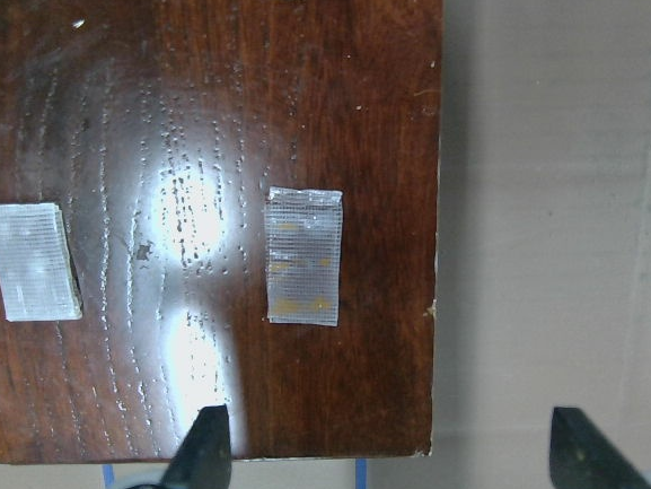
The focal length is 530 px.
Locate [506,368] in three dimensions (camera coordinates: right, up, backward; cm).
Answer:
(16.3, -11.2, -47.2)

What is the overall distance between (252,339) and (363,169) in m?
0.09

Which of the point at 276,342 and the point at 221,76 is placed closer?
the point at 221,76

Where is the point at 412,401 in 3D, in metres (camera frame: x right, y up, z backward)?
(0.041, -0.075, -0.250)

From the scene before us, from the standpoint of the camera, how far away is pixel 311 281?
9.30 inches

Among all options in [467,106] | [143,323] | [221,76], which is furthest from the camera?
[467,106]

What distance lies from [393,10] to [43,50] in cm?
14.3

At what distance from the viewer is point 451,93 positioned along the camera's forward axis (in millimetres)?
411

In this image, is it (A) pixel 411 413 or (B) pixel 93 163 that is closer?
(B) pixel 93 163

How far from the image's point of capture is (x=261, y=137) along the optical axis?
22.4 centimetres

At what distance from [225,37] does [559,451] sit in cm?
18.9

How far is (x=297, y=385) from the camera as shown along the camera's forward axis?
9.83 inches

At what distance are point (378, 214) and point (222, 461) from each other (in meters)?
0.13

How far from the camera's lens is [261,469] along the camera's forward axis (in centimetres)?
50.6

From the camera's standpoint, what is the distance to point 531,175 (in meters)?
0.42

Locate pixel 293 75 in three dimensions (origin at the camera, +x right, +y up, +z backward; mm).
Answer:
(-13, 70, -218)

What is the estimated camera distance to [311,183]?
0.23 metres

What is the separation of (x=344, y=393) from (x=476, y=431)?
0.29 meters

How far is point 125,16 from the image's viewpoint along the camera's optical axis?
21.6 centimetres

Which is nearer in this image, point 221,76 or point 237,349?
point 221,76

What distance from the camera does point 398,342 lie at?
24.3 centimetres

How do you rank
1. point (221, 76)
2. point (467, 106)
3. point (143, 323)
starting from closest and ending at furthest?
point (221, 76) → point (143, 323) → point (467, 106)

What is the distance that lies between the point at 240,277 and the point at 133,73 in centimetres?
9.6
